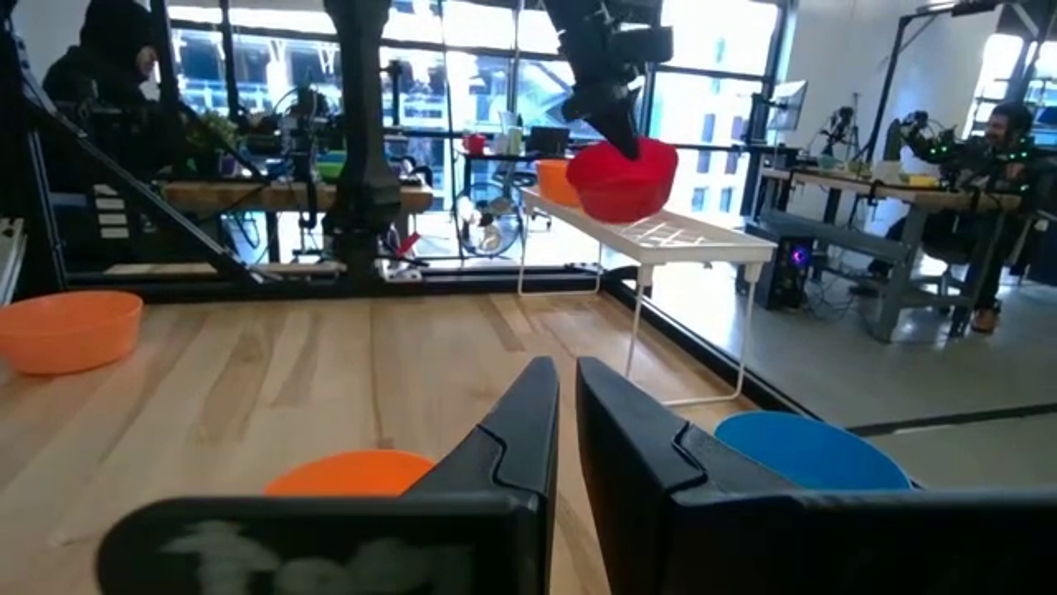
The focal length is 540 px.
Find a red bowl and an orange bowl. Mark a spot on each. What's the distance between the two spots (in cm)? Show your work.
Red bowl: pixel (621, 187), depth ≈ 53.7 cm
Orange bowl: pixel (63, 347), depth ≈ 48.2 cm
Difference in the image plane ≈ 53.7 cm
Depth difference = 53.7 - 48.2 = 5.5 cm
Straight-line distance = √(difference in the image plane² + depth difference²) = √(53.7² + 5.5²) = 54.0 cm
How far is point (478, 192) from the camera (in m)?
3.687
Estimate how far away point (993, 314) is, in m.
3.319
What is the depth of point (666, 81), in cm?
418.5
